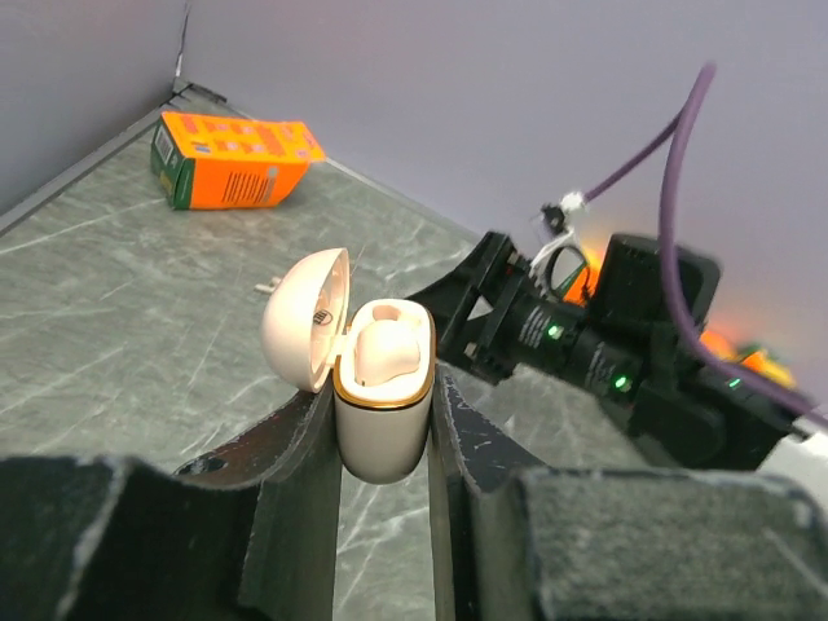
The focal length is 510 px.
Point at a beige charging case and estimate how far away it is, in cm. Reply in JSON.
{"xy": [381, 359], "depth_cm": 10.9}
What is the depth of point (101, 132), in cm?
56.5
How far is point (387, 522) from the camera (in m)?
0.42
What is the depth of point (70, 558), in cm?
3.2
